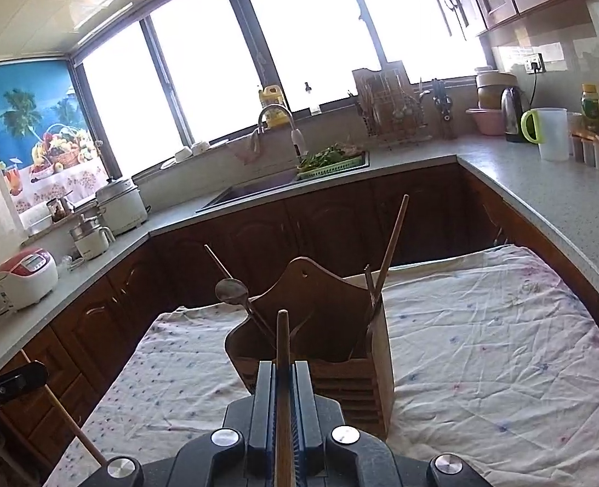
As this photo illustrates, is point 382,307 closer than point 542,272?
Yes

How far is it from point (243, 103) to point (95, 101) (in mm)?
1211

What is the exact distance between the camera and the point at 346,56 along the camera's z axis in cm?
173.8

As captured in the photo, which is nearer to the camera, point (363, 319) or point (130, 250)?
point (363, 319)

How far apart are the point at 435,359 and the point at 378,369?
152 mm

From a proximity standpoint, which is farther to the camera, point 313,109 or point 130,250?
point 313,109

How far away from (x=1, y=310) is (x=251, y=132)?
1.707 meters

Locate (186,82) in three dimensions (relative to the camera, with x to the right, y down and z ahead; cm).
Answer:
(-72.5, -108.8, 197.4)

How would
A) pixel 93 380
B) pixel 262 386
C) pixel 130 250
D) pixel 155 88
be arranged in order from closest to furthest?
pixel 262 386 < pixel 93 380 < pixel 130 250 < pixel 155 88

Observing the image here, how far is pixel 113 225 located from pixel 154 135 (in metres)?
0.763

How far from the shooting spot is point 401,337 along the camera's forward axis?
44.7 centimetres

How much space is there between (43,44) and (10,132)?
2.423 feet

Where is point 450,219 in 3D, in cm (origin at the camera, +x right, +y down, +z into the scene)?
(60.3, -10.7, 125.4)

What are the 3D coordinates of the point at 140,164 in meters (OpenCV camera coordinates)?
(-1.151, -0.610, 2.247)

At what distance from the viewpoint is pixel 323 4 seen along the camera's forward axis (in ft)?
5.366

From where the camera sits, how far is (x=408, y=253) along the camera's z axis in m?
1.356

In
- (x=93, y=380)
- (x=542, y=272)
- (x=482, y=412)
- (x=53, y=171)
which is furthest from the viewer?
(x=53, y=171)

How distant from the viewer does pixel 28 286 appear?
3.360 feet

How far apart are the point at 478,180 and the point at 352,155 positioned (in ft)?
2.200

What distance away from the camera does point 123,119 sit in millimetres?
2119

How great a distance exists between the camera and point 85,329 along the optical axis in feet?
3.544

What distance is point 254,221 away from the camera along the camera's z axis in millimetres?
1430

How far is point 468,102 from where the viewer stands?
1434 mm
